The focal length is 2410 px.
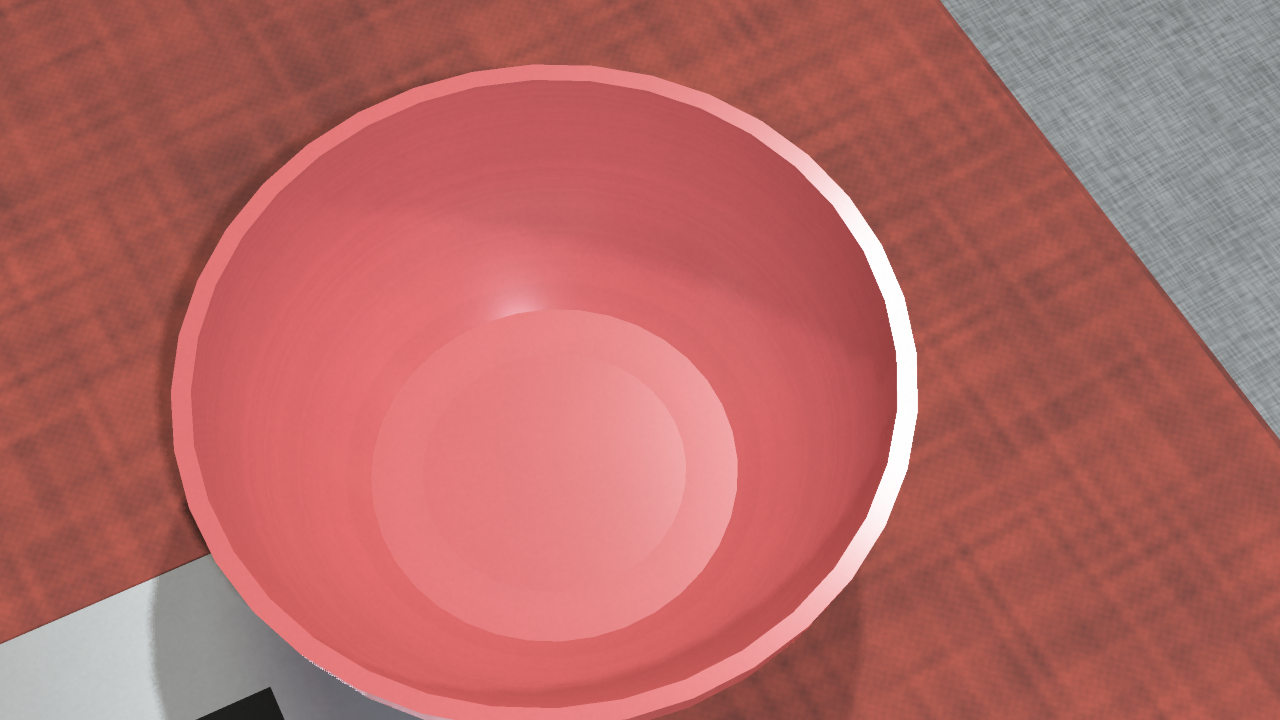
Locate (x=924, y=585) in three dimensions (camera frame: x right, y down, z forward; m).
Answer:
(0.046, 0.036, 0.390)

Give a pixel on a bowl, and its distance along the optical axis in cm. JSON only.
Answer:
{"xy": [544, 397], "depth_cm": 39.9}

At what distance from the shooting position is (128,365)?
0.411 m

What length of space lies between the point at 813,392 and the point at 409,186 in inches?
2.92

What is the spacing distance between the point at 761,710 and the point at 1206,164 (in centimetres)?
86.9

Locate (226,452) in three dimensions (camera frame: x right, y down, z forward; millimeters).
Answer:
(-63, 14, 370)

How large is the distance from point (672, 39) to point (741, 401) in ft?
0.262

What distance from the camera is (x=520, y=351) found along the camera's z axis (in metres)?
0.403

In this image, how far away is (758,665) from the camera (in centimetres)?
34.3

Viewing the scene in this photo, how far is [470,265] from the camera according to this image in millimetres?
404

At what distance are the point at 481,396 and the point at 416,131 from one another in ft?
0.148

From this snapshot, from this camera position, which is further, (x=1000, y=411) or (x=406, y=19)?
(x=406, y=19)

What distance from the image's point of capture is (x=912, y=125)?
0.431 metres

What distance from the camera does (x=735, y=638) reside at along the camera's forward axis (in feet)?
1.193

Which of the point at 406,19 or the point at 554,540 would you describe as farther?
the point at 406,19

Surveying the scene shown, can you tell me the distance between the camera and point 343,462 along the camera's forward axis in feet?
1.282

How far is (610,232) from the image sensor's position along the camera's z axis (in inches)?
15.89

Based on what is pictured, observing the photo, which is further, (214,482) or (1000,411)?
(1000,411)
